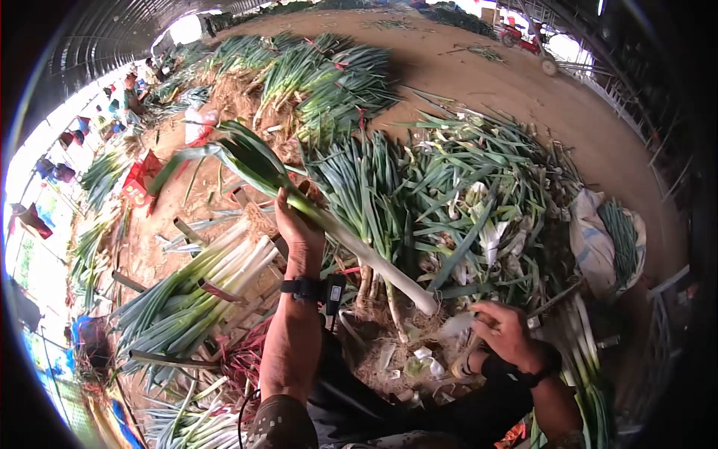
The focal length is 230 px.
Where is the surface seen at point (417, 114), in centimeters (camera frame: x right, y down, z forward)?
(43.3, -76.3, 143.9)

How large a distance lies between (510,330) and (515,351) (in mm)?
37

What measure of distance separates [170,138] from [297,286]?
2596 mm

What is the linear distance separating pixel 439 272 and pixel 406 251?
0.520 feet

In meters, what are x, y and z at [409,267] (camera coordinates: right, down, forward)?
(0.213, 0.175, 0.884)

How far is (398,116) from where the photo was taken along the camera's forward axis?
145.5 centimetres

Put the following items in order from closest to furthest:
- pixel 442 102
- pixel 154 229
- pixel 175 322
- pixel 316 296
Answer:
pixel 316 296
pixel 175 322
pixel 154 229
pixel 442 102

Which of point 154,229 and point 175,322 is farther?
point 154,229

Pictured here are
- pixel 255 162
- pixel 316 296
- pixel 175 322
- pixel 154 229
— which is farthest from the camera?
pixel 154 229

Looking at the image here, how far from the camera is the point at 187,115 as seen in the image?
1.434 meters

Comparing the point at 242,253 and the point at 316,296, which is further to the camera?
the point at 242,253

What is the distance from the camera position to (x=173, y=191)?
4.267ft

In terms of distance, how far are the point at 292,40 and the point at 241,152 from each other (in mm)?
2189

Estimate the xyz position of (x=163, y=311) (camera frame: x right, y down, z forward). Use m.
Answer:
(-0.701, 0.322, 0.570)

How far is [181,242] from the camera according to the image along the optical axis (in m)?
1.071

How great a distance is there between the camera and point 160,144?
5.850 feet

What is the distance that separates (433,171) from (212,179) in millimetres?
1360

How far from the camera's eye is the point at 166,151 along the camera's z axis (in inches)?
64.57

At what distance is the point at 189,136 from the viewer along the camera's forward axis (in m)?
1.569

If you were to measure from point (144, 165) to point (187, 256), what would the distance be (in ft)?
3.559

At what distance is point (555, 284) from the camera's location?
725mm

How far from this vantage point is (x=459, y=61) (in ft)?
7.246

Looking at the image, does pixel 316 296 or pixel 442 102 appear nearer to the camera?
pixel 316 296
